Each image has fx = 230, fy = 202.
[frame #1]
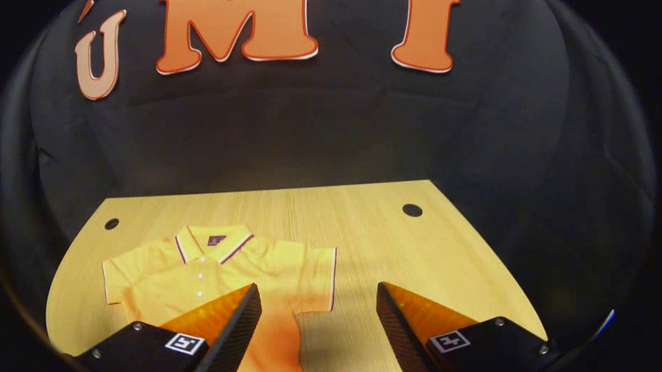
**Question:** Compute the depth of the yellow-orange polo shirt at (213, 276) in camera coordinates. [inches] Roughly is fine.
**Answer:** 13in

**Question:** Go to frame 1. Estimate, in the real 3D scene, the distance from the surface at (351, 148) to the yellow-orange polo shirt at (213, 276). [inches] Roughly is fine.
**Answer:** 17in

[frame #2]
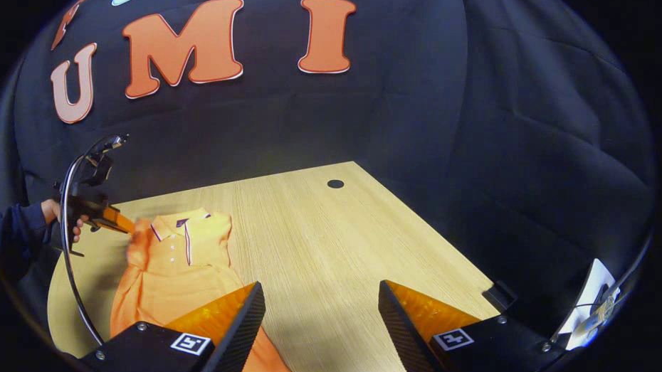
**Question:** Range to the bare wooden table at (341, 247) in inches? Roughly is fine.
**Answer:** 17in

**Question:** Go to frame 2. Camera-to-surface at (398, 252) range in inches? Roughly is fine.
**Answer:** 17in

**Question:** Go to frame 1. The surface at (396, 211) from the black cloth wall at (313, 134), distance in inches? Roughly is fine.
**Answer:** 11in

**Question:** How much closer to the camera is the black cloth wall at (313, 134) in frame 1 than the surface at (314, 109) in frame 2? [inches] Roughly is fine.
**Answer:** 6in

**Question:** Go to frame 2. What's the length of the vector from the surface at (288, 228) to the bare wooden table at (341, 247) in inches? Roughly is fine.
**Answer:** 5in

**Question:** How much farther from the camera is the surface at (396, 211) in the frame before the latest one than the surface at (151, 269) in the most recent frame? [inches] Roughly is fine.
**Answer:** 8in

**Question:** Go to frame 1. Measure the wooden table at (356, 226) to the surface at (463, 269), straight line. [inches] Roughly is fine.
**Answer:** 10in

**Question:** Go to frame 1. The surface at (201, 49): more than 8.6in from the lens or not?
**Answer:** yep

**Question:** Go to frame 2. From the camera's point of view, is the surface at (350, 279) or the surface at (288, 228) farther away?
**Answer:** the surface at (288, 228)

